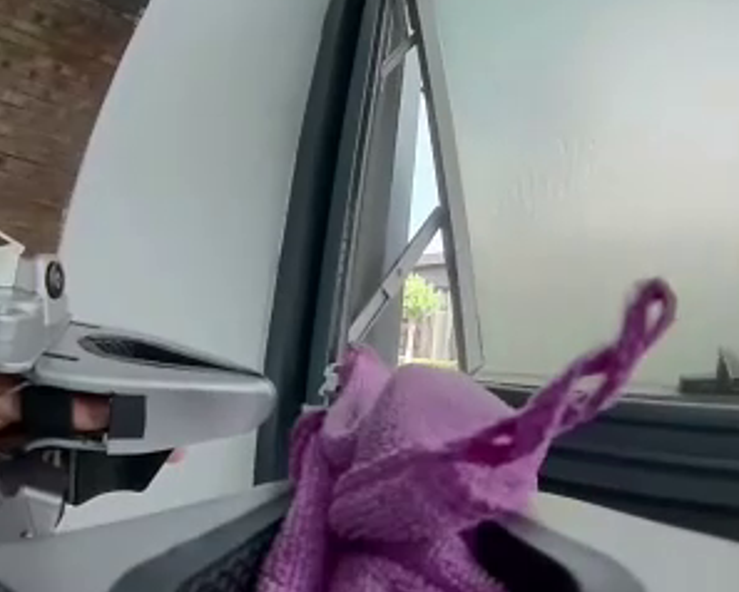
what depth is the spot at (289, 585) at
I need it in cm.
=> 6.5 cm.
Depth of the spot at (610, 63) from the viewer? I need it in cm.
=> Estimated at 39.9 cm.
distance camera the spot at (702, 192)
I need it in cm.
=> 34.4 cm.
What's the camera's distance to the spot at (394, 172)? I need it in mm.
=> The spot at (394, 172) sits about 529 mm away.
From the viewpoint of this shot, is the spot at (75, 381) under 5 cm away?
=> No.
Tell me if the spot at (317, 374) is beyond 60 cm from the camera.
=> No.
